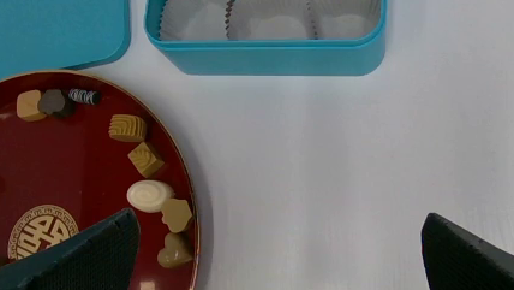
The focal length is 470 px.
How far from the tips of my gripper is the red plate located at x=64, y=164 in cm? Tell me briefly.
33 centimetres away.
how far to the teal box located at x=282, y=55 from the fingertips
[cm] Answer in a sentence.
It measures 23 centimetres.
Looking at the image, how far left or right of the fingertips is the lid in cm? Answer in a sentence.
That's 24 centimetres to the left.
